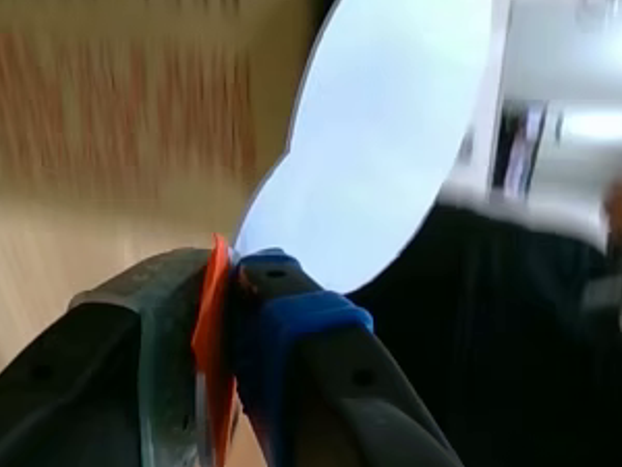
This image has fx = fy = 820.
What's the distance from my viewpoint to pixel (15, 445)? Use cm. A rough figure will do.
7 centimeters

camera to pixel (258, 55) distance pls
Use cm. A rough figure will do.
14 centimeters

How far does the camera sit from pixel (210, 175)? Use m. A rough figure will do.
0.16 meters

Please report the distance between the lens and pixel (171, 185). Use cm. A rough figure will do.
16 centimeters

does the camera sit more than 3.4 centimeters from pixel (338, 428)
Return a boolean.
True

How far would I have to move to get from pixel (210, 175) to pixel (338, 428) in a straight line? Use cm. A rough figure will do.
9 centimeters

